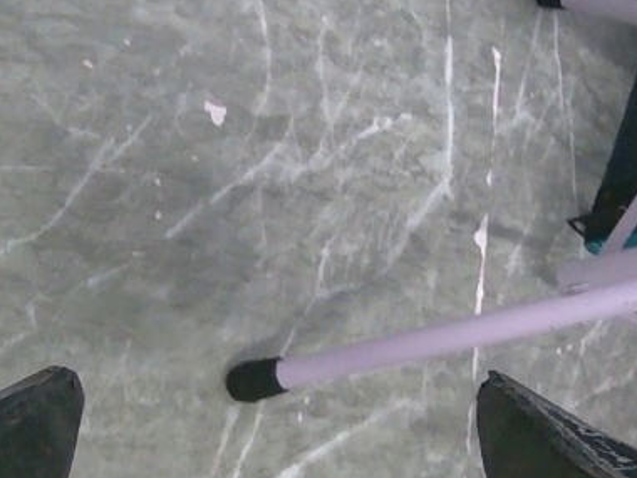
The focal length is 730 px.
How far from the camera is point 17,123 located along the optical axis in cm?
31.2

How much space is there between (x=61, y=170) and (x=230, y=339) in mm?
108

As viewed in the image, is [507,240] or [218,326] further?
[507,240]

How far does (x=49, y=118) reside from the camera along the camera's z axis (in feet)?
1.049

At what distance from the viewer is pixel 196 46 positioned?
364mm

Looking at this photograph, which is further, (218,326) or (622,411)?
(622,411)

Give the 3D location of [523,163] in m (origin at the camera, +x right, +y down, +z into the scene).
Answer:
(0.131, -0.047, 0.471)

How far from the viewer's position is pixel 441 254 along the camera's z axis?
0.422 metres

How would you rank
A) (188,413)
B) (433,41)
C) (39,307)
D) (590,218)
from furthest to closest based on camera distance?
(590,218) → (433,41) → (188,413) → (39,307)

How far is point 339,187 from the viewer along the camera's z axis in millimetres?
393

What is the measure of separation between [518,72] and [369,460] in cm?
27.1

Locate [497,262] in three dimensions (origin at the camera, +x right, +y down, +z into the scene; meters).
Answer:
(0.108, 0.015, 0.443)

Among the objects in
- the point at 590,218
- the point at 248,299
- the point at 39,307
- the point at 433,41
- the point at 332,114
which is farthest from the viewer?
the point at 590,218

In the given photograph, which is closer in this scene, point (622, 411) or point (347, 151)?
point (347, 151)

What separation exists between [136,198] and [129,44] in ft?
0.243

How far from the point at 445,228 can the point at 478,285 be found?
4.0 centimetres

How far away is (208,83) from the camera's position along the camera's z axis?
1.194 ft

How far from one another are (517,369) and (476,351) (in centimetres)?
3.4

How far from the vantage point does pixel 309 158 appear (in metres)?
0.386

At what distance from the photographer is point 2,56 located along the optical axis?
1.031 ft

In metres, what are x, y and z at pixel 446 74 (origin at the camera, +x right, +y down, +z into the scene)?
(0.078, -0.099, 0.451)

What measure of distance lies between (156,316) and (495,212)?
0.226 m

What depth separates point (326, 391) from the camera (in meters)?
0.365
